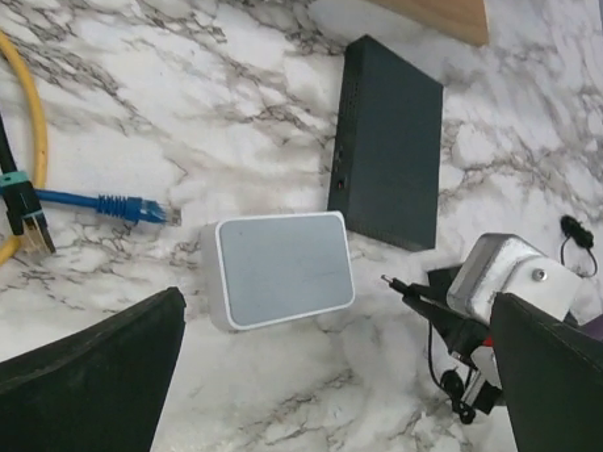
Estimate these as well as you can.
need width of the plastic switch
About 7.0 centimetres.
Between the plastic switch at pixel (283,270) and the black box at pixel (388,143), how far is it?
Straight line: 14.5 centimetres.
